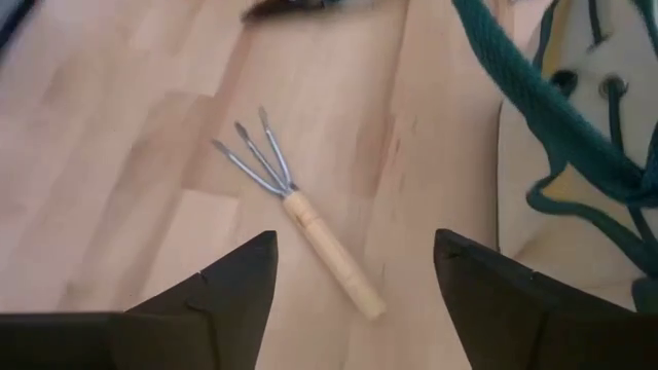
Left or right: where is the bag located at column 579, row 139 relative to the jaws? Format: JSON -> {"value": "right"}
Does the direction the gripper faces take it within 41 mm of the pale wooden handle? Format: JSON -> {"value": false}
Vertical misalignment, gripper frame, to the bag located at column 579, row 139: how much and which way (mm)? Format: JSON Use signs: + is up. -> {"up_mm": 34}
